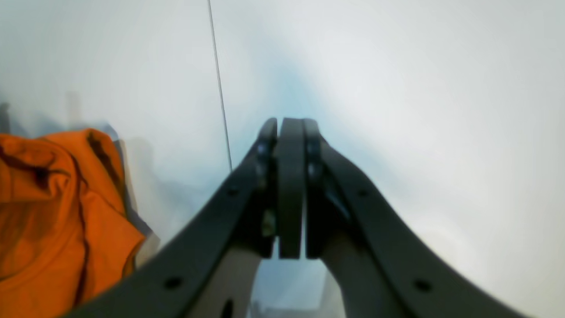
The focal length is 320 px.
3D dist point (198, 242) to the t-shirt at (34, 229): 268mm
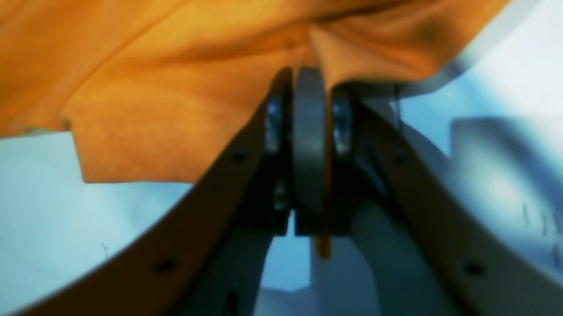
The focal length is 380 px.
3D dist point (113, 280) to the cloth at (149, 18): 102mm
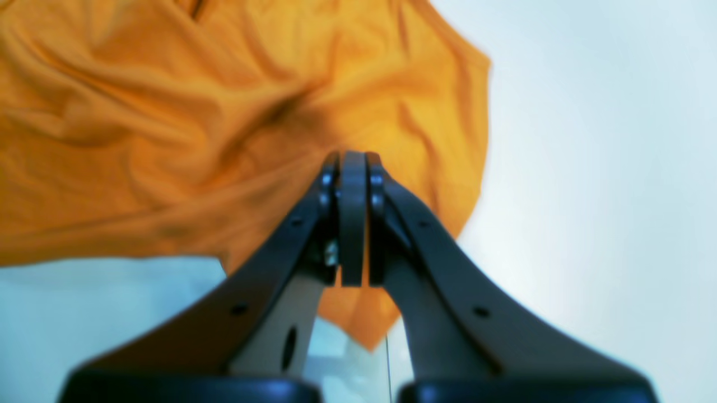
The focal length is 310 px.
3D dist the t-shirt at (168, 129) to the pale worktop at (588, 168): 285mm
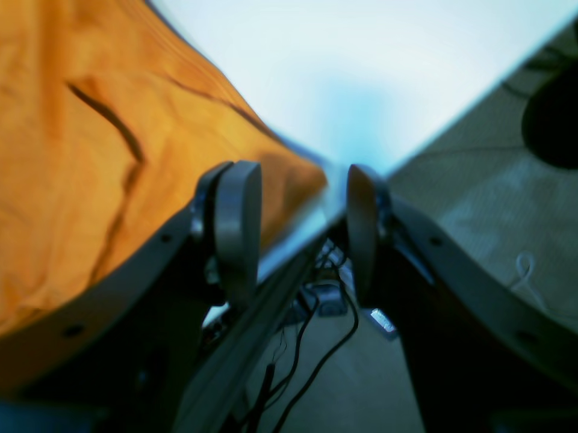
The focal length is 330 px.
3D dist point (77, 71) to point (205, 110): 66mm
